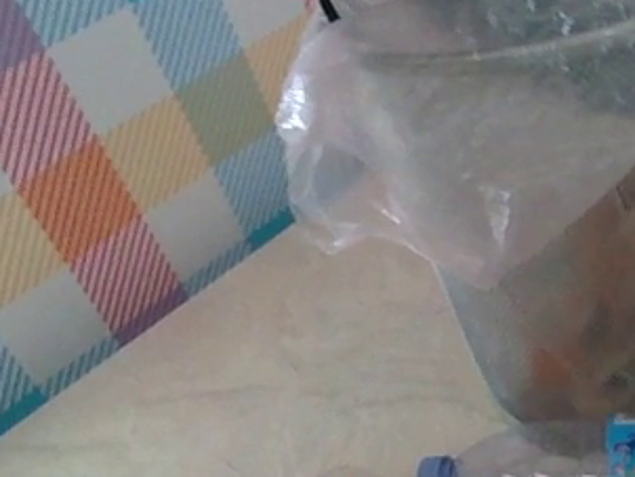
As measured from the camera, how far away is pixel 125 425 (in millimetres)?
690

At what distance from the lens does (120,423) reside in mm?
696

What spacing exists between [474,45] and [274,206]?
1.987 feet

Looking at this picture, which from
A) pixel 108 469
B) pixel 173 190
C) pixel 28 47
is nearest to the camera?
pixel 108 469

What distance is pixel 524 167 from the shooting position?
0.34 meters

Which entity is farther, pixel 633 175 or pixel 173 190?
pixel 173 190

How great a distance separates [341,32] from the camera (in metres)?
0.37

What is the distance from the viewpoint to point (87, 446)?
68.8cm

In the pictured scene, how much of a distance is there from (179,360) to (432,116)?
46.6 centimetres

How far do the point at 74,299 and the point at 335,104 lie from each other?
527 mm

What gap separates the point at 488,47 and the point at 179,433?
17.05 inches

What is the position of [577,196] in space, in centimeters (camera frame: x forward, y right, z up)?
(33.7, 10.8, 1.7)

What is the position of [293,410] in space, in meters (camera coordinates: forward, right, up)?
(0.627, -0.018, -0.132)

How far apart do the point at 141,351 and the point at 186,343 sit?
4.5 centimetres

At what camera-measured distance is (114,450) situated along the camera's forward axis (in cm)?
66.9

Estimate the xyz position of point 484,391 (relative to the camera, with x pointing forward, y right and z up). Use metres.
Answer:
(0.567, 0.118, -0.108)

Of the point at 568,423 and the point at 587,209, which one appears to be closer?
the point at 587,209

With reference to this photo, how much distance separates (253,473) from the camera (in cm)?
58.7

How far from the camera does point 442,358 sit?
2.016 ft

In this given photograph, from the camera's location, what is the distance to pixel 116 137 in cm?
80.9

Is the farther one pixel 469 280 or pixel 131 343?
pixel 131 343

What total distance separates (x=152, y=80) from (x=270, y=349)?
0.954 ft

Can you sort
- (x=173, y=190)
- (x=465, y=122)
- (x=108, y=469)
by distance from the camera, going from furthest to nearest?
(x=173, y=190)
(x=108, y=469)
(x=465, y=122)
